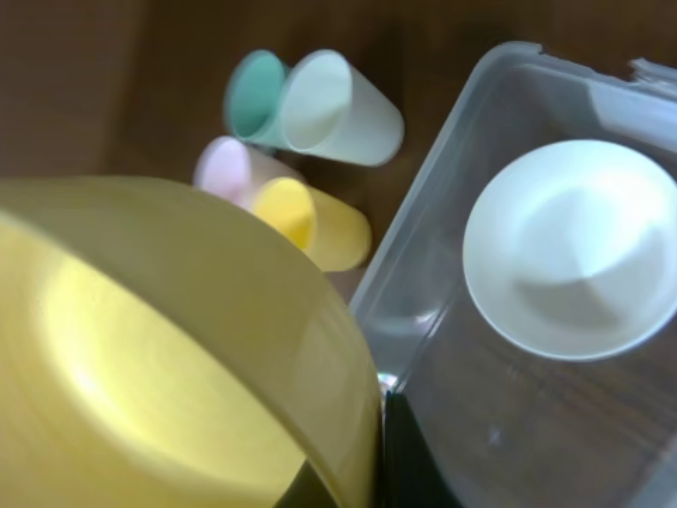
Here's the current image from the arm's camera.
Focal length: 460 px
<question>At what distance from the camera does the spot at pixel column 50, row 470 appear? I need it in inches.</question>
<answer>Maybe 4.4 in.</answer>
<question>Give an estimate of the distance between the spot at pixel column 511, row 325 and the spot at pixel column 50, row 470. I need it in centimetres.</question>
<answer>That's roughly 22.5 cm.</answer>
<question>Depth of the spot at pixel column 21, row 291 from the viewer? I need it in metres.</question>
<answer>It's roughly 0.109 m from the lens.</answer>
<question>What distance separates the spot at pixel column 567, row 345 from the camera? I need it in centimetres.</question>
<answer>The camera is 23.9 cm from the spot at pixel column 567, row 345.</answer>
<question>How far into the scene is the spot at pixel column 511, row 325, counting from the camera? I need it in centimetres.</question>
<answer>Roughly 26.0 cm.</answer>
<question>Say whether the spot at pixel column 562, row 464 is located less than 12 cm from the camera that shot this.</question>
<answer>no</answer>
